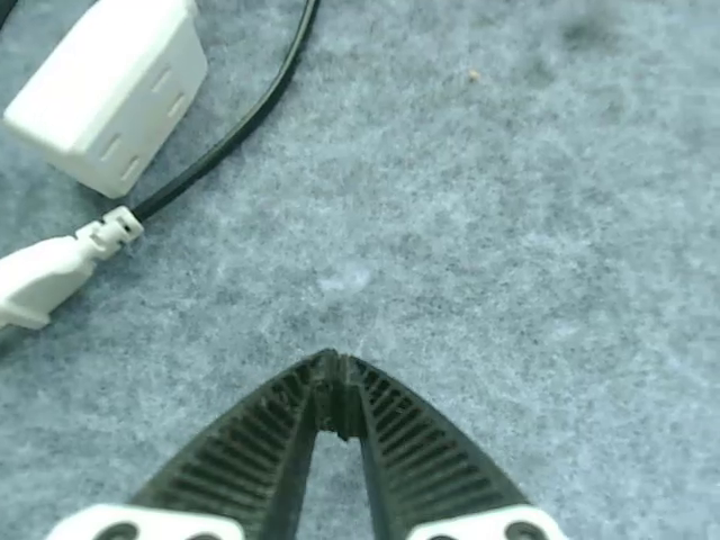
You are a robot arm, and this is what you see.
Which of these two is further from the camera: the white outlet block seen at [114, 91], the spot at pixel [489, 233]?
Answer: spot at pixel [489, 233]
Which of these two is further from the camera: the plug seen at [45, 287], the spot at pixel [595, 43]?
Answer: spot at pixel [595, 43]
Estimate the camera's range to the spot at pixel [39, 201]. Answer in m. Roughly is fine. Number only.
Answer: 0.14
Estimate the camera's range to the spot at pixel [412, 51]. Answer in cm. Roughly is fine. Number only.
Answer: 15
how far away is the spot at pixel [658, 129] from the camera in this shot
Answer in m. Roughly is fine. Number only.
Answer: 0.15
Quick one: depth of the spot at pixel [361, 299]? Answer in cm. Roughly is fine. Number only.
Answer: 14
